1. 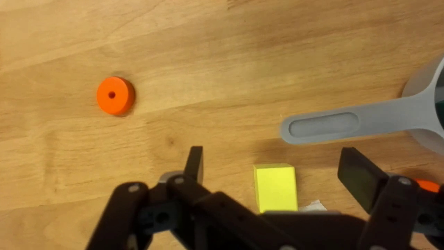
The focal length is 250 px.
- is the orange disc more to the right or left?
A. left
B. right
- A
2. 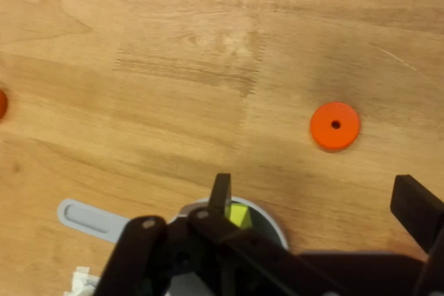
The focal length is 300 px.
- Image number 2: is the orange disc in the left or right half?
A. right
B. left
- A
